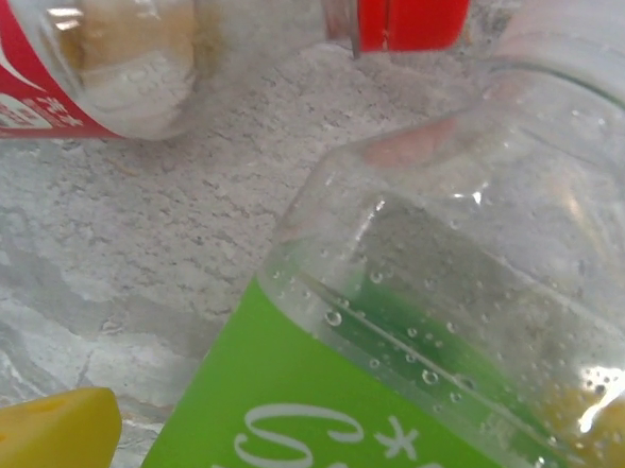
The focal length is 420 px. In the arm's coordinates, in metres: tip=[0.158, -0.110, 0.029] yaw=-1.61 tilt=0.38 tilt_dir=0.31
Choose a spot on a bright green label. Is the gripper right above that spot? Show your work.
Bright green label: at (280, 425)
Spot straight below the gripper: (325, 412)
Gap right in the image ≈ -0.004 m
Gap up in the image ≈ 0.009 m (as if seen from straight overhead; perspective puts the point's pixel below the landing spot)
Image right, in the arm's axes = (cos(yaw), sin(yaw)) = (cos(-1.61), sin(-1.61)) = (-0.039, -0.999)
Image up, in the arm's axes = (-sin(yaw), cos(yaw)) = (0.999, -0.039)
Move = gap right · image right + gap up · image up = -0.004 · (-0.039, -0.999) + 0.009 · (0.999, -0.039) = (0.009, 0.004) m
New position = tip + move = (0.158, -0.110) + (0.009, 0.004) = (0.167, -0.106) m
Distance to move = √(0.009² + 0.004²) = 0.010 m
Lined up (within 0.02 m)? 0.010 < 0.02, so yes
